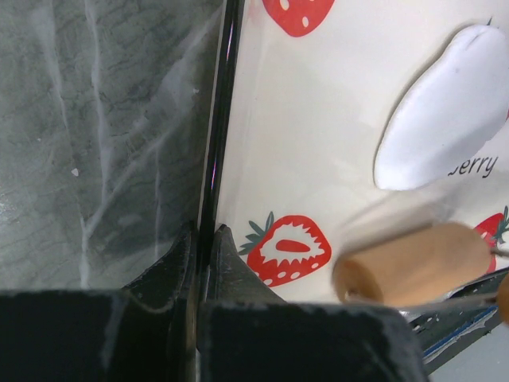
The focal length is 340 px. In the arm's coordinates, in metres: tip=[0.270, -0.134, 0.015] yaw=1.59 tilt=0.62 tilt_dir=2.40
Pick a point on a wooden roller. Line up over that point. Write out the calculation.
Wooden roller: at (399, 274)
Spot straight below the gripper: (203, 224)
Offset right in the picture ≈ 0.103 m
Offset up in the picture ≈ -0.041 m
Picture right, in the arm's axes = (cos(yaw), sin(yaw)) = (cos(1.59), sin(1.59)) = (-0.019, 1.000)
Picture up, in the arm's axes = (-sin(yaw), cos(yaw)) = (-1.000, -0.019)
Move = offset right × picture right + offset up × picture up = 0.103 × (-0.019, 1.000) + (-0.041) × (-1.000, -0.019) = (0.039, 0.104) m
New position = tip + move = (0.270, -0.134) + (0.039, 0.104) = (0.309, -0.030) m
Length of the move = √(0.039² + 0.104²) = 0.111 m
Already lined up (within 0.02 m)? 0.111 ≥ 0.02, so no
